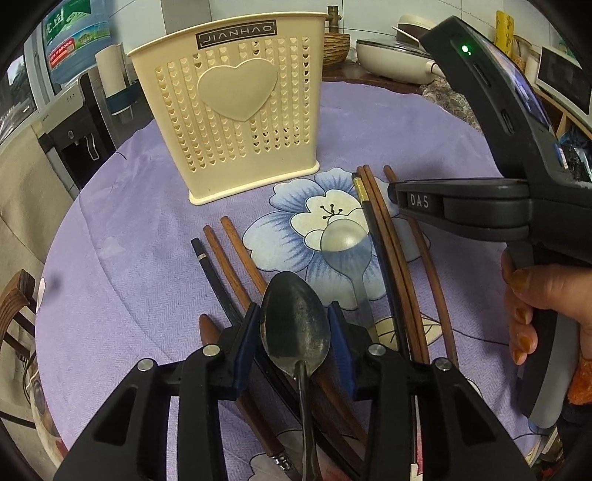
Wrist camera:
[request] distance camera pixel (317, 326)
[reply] Close to 10.9cm.
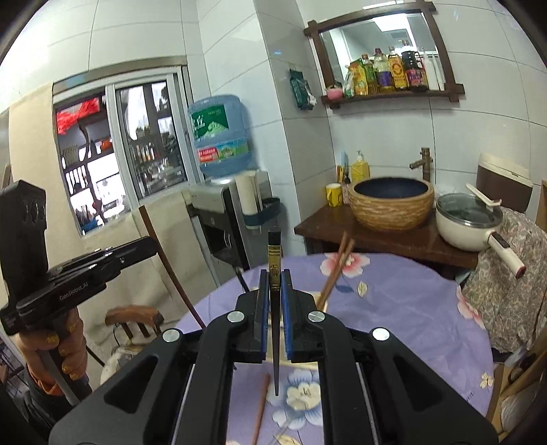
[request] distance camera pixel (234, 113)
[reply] Close to 85.8cm.
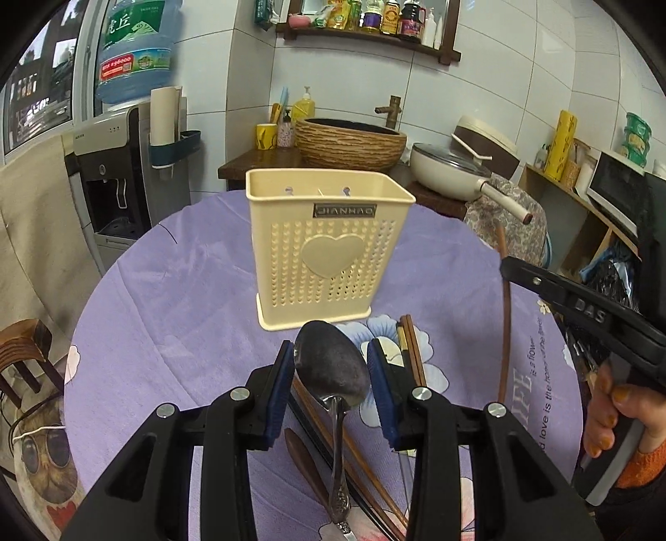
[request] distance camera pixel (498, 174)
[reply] Close to 79.3cm.
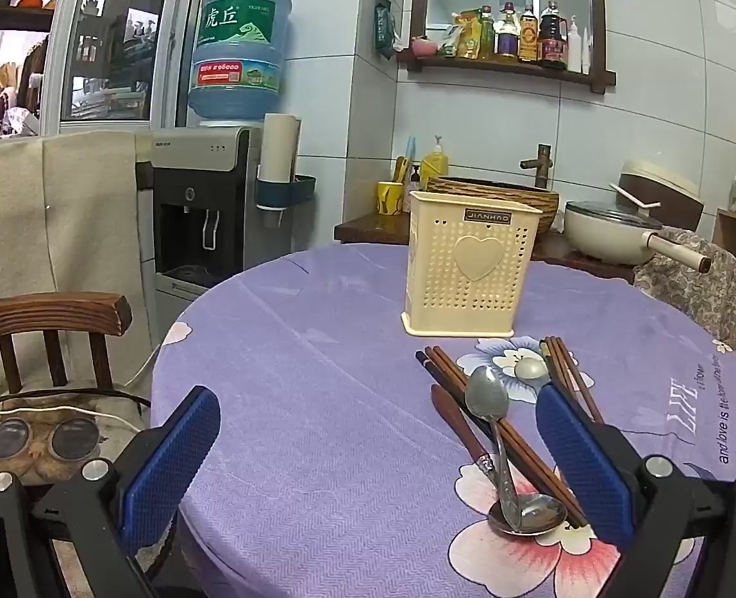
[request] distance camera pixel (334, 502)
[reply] Close to 21.6cm.
